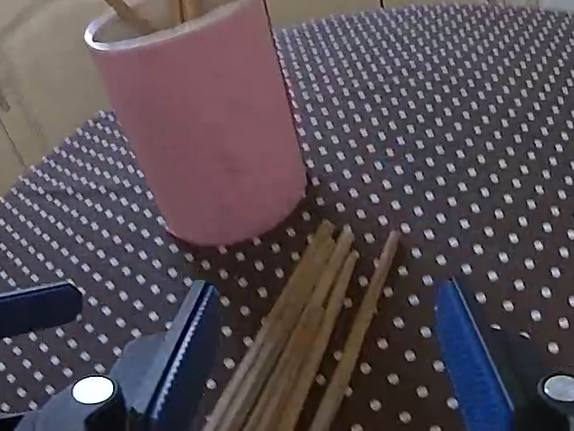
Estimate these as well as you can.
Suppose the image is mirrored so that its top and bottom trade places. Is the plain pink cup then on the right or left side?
left
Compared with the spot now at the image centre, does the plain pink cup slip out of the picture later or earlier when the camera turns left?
later
